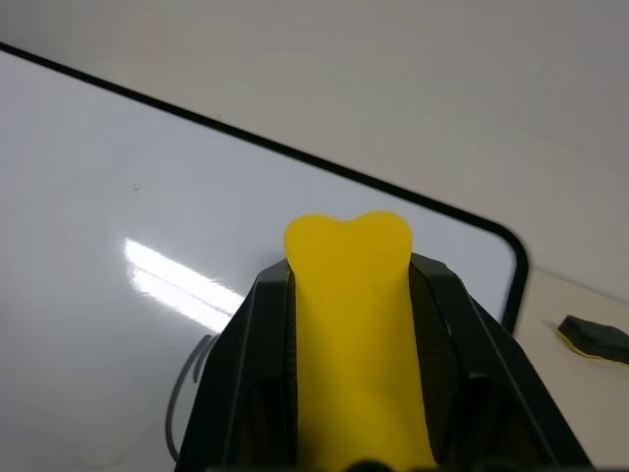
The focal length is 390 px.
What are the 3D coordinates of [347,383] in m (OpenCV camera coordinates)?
(0.008, 0.032, 0.085)

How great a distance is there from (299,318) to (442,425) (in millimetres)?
37

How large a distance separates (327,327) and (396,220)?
0.107 feet

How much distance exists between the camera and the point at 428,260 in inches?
3.79

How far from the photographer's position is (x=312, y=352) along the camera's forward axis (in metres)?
0.087

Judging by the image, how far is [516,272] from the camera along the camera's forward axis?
0.148m

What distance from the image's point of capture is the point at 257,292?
0.268 ft

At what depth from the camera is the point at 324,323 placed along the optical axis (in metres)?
0.089

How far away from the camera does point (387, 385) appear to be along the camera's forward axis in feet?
0.279

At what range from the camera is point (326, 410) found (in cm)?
8.2

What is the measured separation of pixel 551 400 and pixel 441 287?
27 millimetres

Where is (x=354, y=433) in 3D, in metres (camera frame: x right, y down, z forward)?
(0.009, 0.041, 0.080)

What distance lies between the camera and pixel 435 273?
0.277 feet

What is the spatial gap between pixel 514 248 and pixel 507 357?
4.03 inches

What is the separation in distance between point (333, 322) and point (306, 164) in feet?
0.293

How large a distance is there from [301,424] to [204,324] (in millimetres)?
67

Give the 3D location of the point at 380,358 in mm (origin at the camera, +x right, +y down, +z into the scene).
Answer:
(16, 28, 87)

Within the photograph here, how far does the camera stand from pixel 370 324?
8.9 cm
